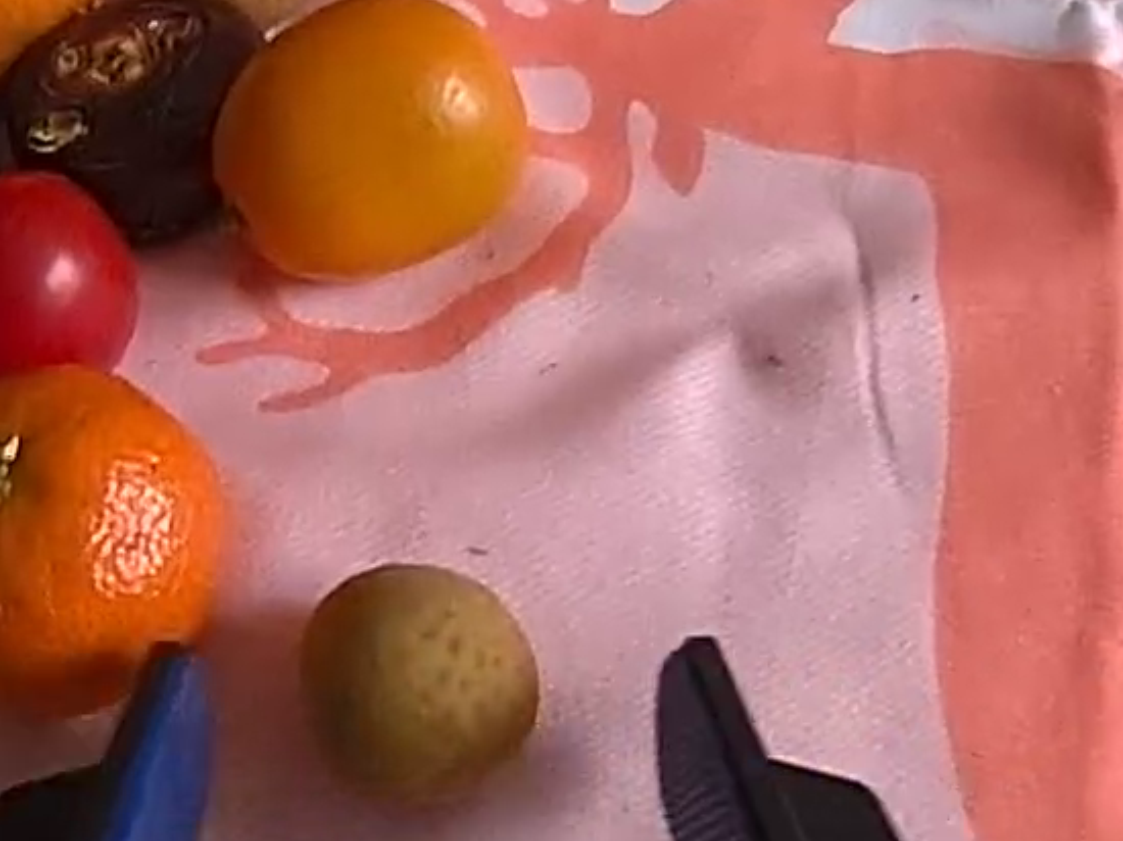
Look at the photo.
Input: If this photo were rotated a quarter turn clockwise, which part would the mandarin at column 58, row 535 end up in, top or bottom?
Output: top
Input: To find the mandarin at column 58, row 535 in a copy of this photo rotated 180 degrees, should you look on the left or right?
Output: right
